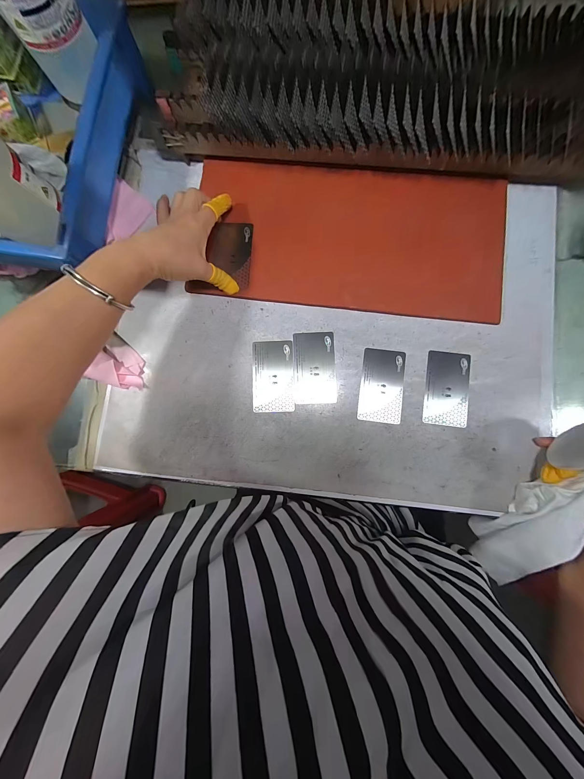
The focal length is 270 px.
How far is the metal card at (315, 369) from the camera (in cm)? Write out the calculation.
Opposite edges: (314, 332), (316, 405)
Physical size ≈ 8.9 cm
Apparent size = √((316 − 314)² + (405 − 332)²) = 73 px
Depth = focal length × physical size ÷ apparent size = 270 × 8.9 ÷ 73 = 32.9 cm
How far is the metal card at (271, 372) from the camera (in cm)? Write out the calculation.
Opposite edges: (273, 341), (273, 413)
Physical size ≈ 8.9 cm
Apparent size = 413 − 341 = 72 px
Depth = focal length × physical size ÷ apparent size = 270 × 8.9 ÷ 72 = 33.4 cm
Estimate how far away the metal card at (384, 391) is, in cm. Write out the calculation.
Opposite edges: (385, 350), (378, 423)
Physical size ≈ 8.9 cm
Apparent size = √((385 − 378)² + (423 − 350)²) = 73 px
Depth = focal length × physical size ÷ apparent size = 270 × 8.9 ÷ 73 = 32.9 cm
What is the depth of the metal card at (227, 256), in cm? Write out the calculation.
Opposite edges: (245, 223), (240, 291)
Physical size ≈ 8.7 cm
Apparent size = √((245 − 240)² + (291 − 223)²) = 68 px
Depth = focal length × physical size ÷ apparent size = 270 × 8.7 ÷ 68 = 34.5 cm
